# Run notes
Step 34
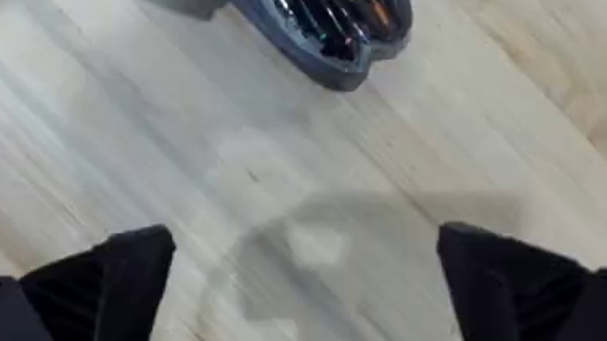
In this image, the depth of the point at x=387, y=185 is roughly 0.472 m.
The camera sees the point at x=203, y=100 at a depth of 0.475 m.
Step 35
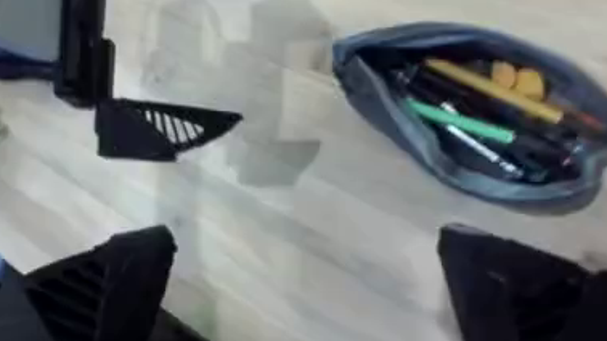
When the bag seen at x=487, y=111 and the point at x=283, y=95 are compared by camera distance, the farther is the point at x=283, y=95.
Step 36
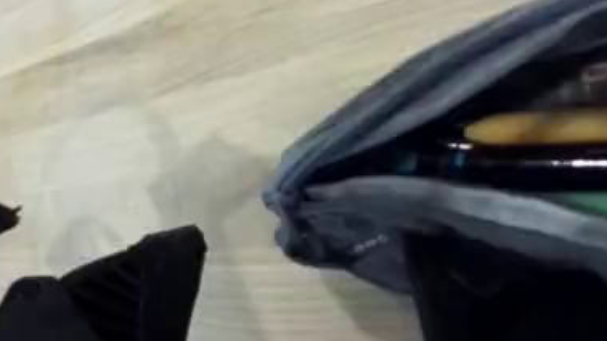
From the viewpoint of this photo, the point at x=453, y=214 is 0.159 m away.
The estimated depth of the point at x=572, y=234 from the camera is 0.140 m.
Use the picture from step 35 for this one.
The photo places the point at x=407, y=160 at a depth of 0.516 m.
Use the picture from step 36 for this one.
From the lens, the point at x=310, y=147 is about 0.188 m away.
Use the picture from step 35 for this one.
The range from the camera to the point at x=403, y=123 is 0.437 m.
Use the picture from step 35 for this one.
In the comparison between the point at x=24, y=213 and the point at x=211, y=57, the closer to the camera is the point at x=211, y=57.
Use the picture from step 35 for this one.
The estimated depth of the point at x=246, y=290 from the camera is 0.571 m.
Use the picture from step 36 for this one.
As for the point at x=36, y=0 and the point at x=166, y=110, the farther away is the point at x=36, y=0.
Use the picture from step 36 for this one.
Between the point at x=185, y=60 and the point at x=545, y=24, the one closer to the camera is the point at x=545, y=24.
